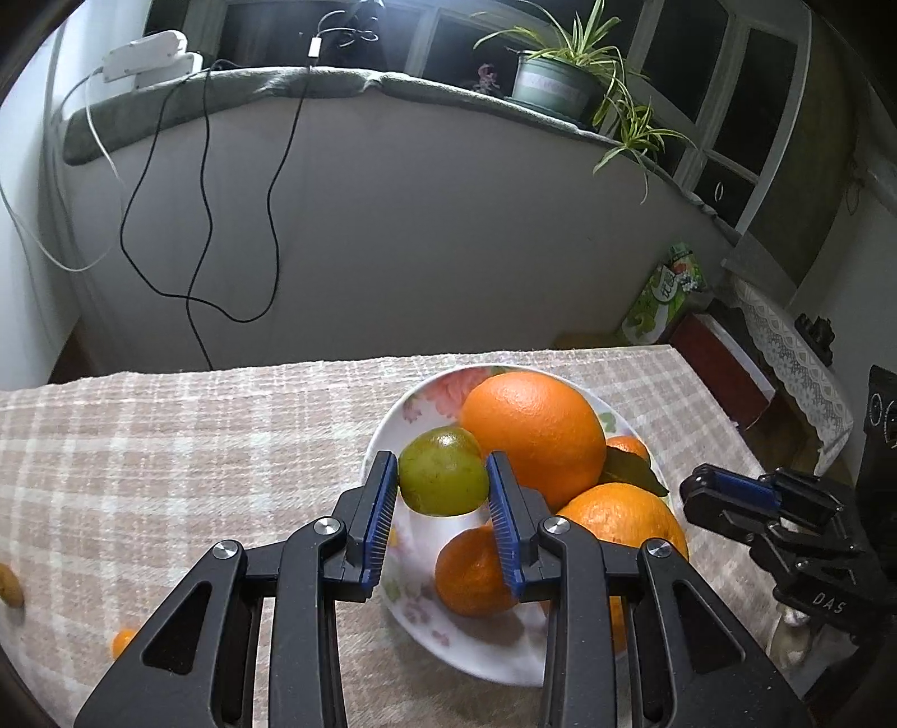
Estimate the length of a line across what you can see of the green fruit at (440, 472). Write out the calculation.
Real size ~ 3.0 cm
Edge pixels: (428, 431), (453, 515)
Size in pixels = sqrt((453 - 428)**2 + (515 - 431)**2) = 88 px
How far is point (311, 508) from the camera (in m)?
0.154
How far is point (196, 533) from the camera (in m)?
0.123
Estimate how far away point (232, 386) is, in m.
0.189
